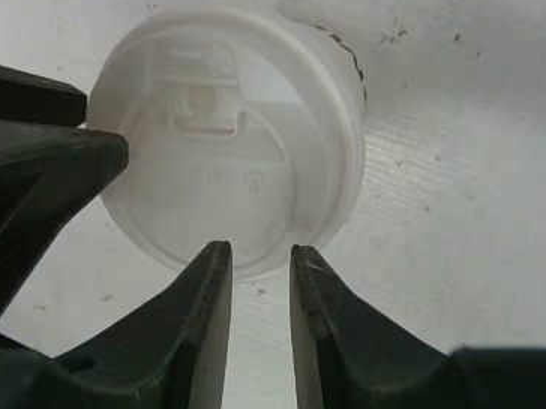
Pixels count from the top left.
Work out how far the point at column 99, row 87 is from the camera's viewpoint. Reply in plain English.
=> In camera coordinates, the point at column 99, row 87 has a depth of 6.7 in.
How do the point at column 254, row 357 and the point at column 317, row 333 compare, which is closer to the camera? Reply in plain English.
=> Comparing the point at column 254, row 357 and the point at column 317, row 333, the smaller distance from the camera belongs to the point at column 317, row 333.
What is the direct line distance between the point at column 195, row 195 and the point at column 168, row 204? Reply in plain English.
=> Measured point to point, the point at column 195, row 195 and the point at column 168, row 204 are 0.4 in apart.
Need depth of the point at column 183, row 208 from the camera. Reply in plain English.
=> The picture puts the point at column 183, row 208 at a depth of 7.0 in.
Could you estimate how far the point at column 195, row 195 is from the camera? Reply in plain English.
=> The distance from the camera to the point at column 195, row 195 is 6.9 in.
Checking: how far is the point at column 167, row 325 from my camera right now? Reply in plain English.
=> The point at column 167, row 325 is at a depth of 3.6 in.
